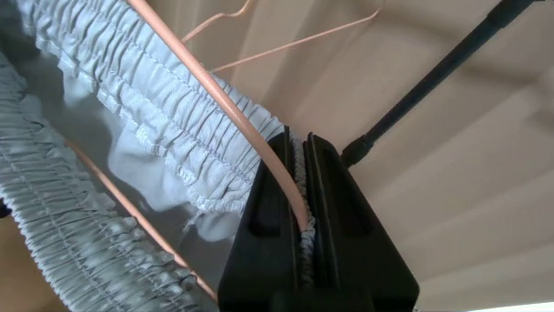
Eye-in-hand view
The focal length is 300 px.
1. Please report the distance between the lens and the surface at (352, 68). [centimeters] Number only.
63.2
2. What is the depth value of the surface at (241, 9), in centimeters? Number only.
59.4
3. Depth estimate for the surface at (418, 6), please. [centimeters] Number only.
50.5
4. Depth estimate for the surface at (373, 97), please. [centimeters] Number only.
67.0
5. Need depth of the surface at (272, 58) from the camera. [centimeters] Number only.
67.7
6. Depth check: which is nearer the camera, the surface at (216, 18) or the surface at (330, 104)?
surface at (216, 18)
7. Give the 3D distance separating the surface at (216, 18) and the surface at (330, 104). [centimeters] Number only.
31.8
